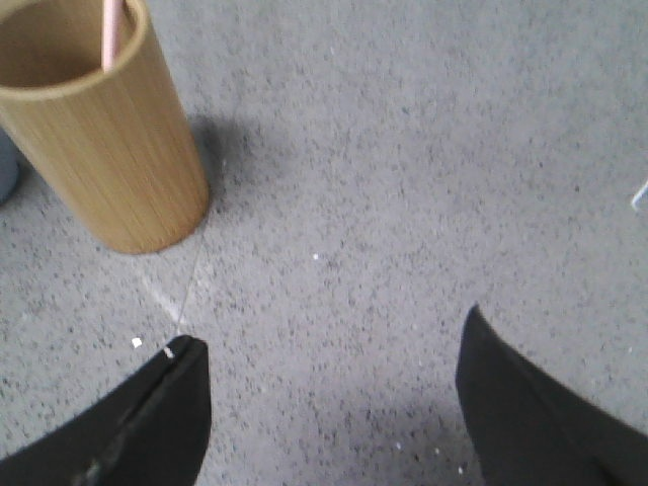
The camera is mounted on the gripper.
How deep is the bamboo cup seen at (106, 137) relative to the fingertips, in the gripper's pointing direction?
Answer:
around 12.5cm
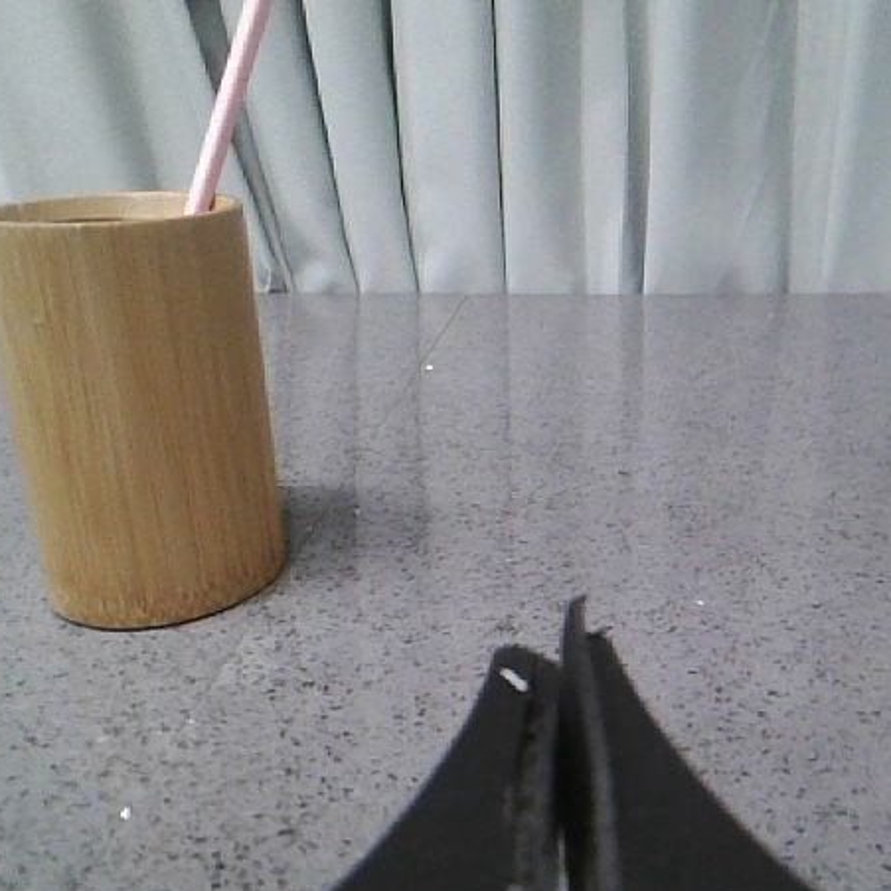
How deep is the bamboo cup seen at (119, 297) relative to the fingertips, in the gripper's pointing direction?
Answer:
around 18.2cm
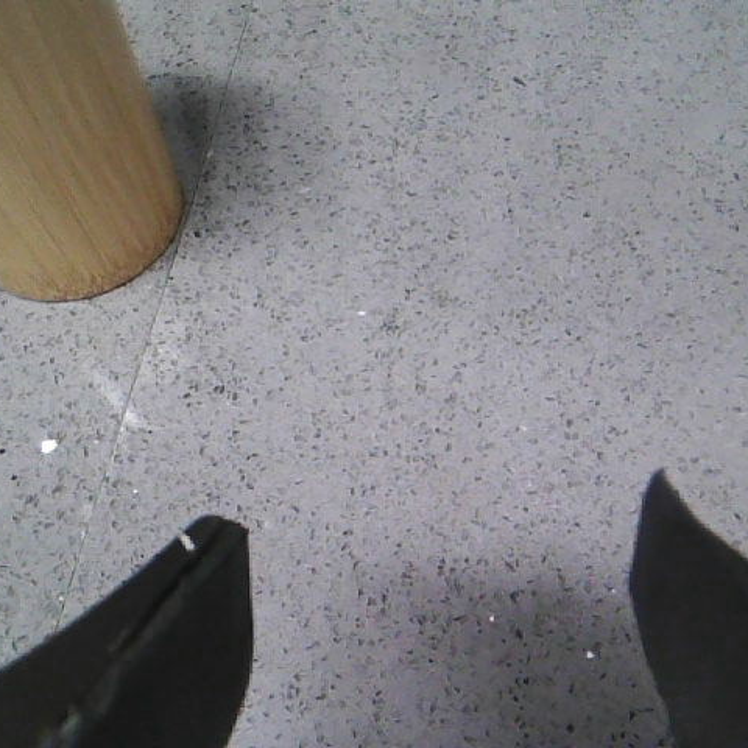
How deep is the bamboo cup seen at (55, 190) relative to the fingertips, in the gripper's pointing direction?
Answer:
around 13.5cm
